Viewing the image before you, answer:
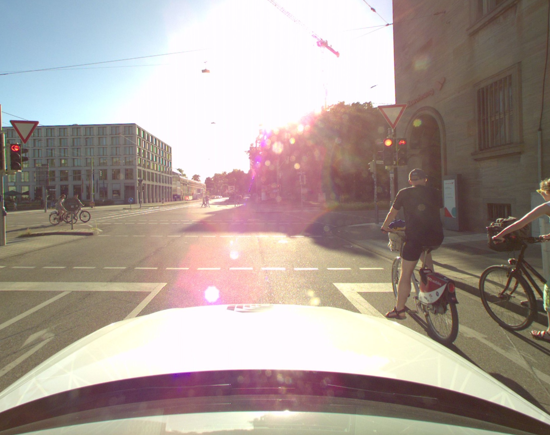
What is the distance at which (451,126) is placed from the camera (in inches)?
436

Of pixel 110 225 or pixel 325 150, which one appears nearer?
pixel 110 225

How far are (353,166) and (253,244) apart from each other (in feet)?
125

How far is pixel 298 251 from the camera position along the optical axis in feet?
27.7

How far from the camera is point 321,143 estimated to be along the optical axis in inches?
1784

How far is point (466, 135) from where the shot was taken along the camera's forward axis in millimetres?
10349

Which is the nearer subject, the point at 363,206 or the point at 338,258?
the point at 338,258

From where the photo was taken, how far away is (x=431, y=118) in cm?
1324

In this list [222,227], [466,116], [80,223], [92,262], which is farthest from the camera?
[80,223]

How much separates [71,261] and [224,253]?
3.81 meters

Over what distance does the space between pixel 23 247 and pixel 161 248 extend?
4.27 metres

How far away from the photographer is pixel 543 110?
7776 mm

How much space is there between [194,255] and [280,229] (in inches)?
257

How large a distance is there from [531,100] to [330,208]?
1726 centimetres

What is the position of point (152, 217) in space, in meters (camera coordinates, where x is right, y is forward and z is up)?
(-9.10, 20.47, -0.01)

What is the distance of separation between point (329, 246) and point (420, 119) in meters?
8.16

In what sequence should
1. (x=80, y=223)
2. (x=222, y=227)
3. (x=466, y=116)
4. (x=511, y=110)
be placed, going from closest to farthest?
(x=511, y=110), (x=466, y=116), (x=222, y=227), (x=80, y=223)

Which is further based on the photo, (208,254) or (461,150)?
(461,150)

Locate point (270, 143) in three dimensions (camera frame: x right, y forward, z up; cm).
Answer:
(-105, 4868, 1245)

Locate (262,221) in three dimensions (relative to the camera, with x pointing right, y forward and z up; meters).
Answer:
(-0.88, 17.92, -0.20)

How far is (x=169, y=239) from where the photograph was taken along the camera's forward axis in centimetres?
1008

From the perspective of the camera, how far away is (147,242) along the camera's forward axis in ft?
31.0

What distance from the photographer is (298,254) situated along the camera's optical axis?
26.3 ft
